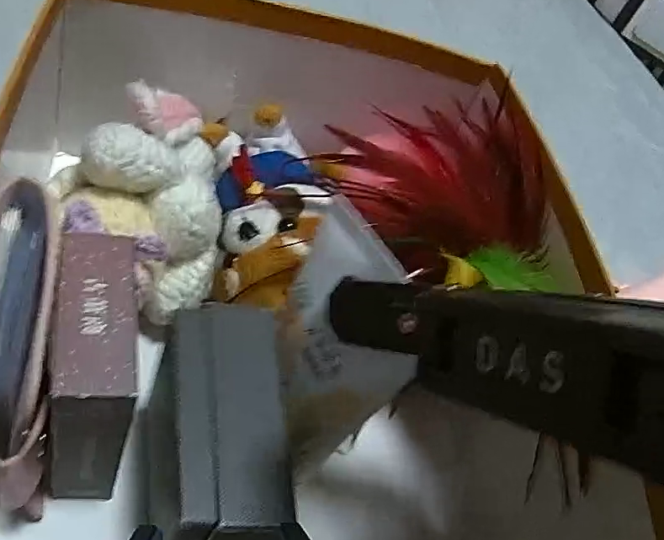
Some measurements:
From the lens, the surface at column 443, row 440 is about 29 centimeters away.
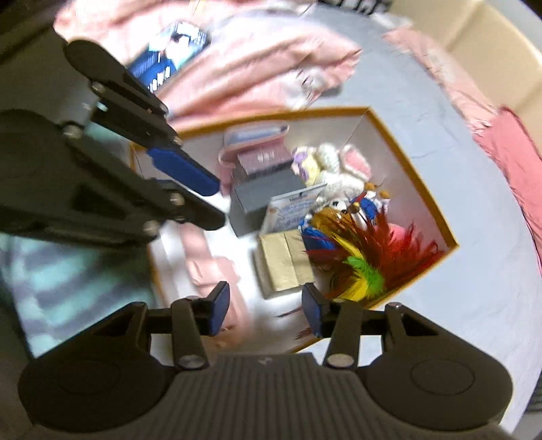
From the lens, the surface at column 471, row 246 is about 40 centimeters away.
